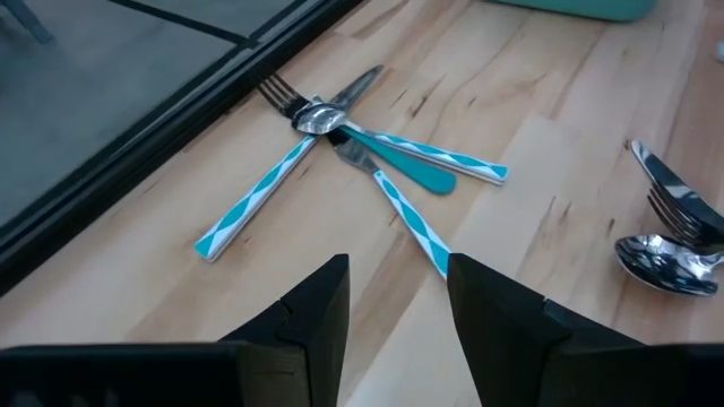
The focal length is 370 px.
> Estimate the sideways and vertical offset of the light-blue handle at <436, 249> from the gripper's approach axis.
Right by 3.2 centimetres and down by 4.4 centimetres
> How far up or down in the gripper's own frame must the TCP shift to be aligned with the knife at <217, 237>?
Down by 4.5 centimetres
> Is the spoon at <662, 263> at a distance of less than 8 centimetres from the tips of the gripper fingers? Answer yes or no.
No
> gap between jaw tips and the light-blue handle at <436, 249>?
Around 11.6 centimetres
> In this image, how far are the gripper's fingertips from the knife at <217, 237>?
Around 16.6 centimetres
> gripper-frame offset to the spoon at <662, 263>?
Right by 14.7 centimetres, down by 3.9 centimetres and forward by 7.5 centimetres
